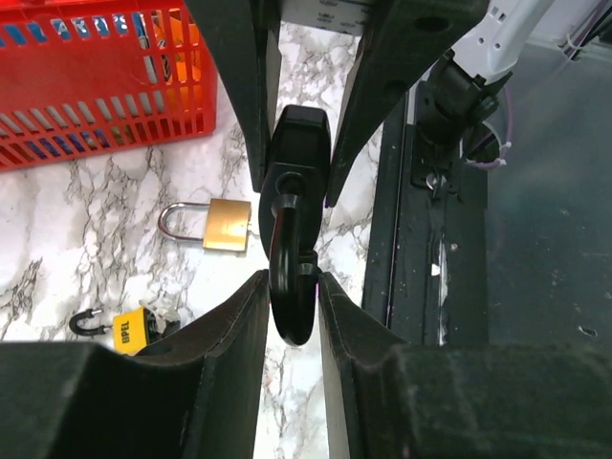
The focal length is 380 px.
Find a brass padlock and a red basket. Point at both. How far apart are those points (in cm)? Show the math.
Brass padlock: pixel (226, 229), depth ~ 45.4 cm
Red basket: pixel (102, 76), depth ~ 36.5 cm
Offset in the image plane ~ 18.3 cm
Depth offset = 45.4 - 36.5 = 8.9 cm
Total distance = sqrt(offset in the image plane**2 + depth offset**2) = sqrt(18.3**2 + 8.9**2) = 20.3 cm
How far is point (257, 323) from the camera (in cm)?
12.0
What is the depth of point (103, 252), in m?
0.440
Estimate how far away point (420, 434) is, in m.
0.029
